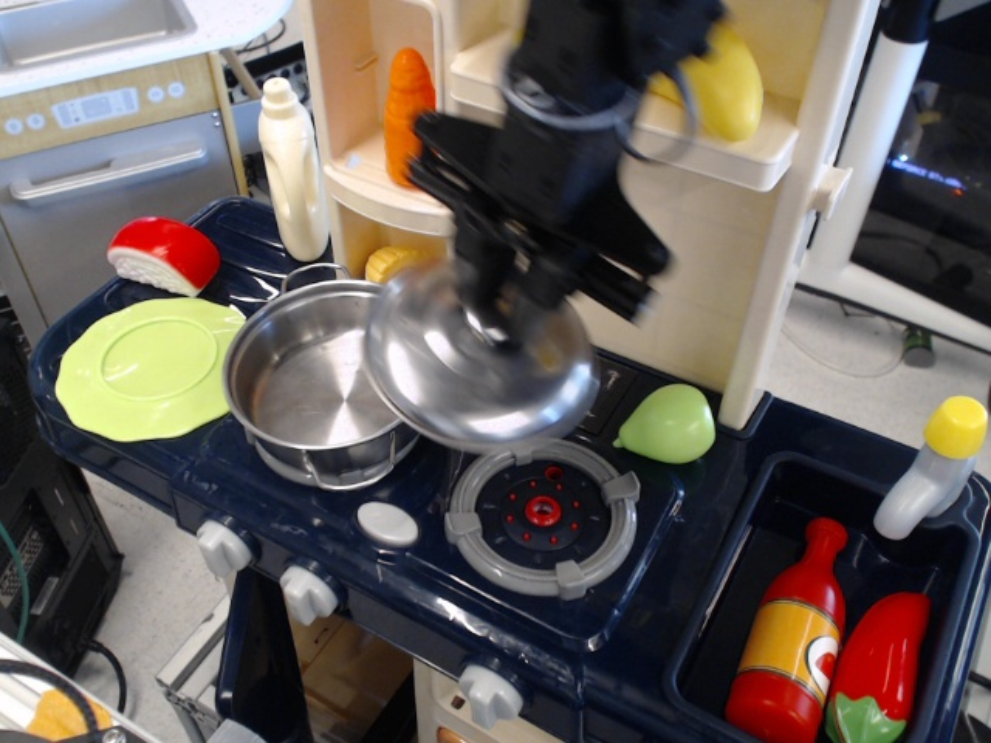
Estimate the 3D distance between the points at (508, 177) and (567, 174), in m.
0.024
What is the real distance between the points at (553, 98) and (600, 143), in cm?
2.8
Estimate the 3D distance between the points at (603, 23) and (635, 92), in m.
0.026
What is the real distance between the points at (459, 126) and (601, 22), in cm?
9.1
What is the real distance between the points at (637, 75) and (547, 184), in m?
0.049
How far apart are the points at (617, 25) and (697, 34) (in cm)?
2.9
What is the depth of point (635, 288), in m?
0.313
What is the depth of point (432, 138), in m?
0.317
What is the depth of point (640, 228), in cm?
30.8
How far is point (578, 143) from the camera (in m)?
0.275
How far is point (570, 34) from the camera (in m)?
0.249
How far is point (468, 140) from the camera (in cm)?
31.9
